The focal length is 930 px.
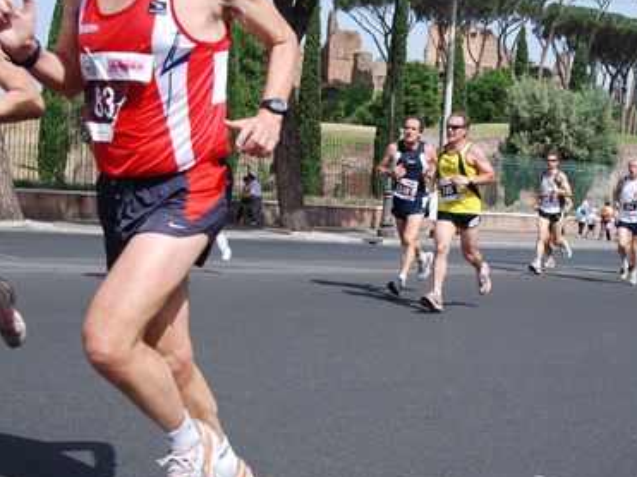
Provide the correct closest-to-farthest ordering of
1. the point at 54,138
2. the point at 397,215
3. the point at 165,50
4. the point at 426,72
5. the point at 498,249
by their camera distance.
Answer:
the point at 165,50, the point at 397,215, the point at 498,249, the point at 54,138, the point at 426,72

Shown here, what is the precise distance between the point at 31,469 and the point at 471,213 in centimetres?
631

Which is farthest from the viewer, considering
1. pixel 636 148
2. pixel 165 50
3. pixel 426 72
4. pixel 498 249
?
pixel 426 72

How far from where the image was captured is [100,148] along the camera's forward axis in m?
2.86

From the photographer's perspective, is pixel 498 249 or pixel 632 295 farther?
pixel 498 249

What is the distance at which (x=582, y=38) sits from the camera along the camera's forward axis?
69.1 meters

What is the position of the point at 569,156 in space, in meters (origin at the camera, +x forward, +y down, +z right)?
(43.67, -3.89, 11.93)

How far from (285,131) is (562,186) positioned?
7427 mm

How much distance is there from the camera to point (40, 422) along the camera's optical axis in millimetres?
4069

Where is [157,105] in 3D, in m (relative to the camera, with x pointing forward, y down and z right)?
(2.79, -0.39, -0.48)

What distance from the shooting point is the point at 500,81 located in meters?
64.8

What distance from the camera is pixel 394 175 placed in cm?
918

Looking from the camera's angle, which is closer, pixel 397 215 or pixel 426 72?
pixel 397 215

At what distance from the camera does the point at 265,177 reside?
33.2 m

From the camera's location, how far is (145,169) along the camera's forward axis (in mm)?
2786

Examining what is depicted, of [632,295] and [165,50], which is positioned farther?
[632,295]

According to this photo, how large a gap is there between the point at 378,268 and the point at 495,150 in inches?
1379

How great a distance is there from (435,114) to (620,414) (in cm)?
6128

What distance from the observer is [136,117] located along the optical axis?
2.80 m

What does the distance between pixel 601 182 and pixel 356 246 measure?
19.6 metres

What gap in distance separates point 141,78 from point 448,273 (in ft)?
32.7

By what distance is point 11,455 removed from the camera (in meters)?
3.60

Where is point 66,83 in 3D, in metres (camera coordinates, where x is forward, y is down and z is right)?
(3.00, -0.49, -0.80)
